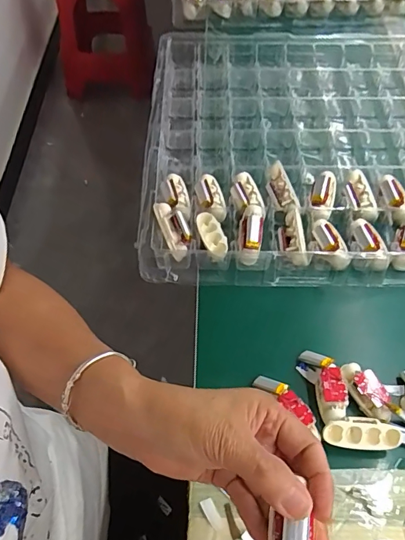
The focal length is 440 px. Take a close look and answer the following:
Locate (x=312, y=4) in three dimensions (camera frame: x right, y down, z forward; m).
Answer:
(0.187, -0.420, 0.886)

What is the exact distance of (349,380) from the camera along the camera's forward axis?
402 millimetres

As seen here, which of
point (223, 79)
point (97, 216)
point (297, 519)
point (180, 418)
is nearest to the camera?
point (297, 519)

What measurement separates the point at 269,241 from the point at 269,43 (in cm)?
40.2

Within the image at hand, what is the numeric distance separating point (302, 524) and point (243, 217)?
36.1 cm

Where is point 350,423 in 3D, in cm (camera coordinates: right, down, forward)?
(12.7, 13.3, 35.4)

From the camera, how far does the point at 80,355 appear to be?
1.026 ft

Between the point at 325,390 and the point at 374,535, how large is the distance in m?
0.13

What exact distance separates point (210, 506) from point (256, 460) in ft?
0.49

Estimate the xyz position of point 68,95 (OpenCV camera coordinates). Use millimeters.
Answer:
(-569, -683, 2132)

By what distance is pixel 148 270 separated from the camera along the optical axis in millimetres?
485

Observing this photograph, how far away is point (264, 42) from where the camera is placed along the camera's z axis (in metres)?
0.78

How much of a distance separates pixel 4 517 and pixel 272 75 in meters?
0.69

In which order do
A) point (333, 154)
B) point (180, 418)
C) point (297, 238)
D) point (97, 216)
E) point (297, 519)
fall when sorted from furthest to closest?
1. point (97, 216)
2. point (333, 154)
3. point (297, 238)
4. point (180, 418)
5. point (297, 519)

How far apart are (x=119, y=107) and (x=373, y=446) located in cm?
193.0

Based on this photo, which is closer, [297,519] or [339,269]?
[297,519]

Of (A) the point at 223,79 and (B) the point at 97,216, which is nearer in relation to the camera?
(A) the point at 223,79

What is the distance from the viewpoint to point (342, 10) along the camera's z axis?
89.9cm

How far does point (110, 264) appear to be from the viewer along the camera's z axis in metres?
1.64

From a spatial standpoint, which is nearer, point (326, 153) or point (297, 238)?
point (297, 238)

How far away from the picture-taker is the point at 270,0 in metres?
0.89

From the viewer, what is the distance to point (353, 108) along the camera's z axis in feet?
2.26

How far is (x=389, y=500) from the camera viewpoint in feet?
1.09
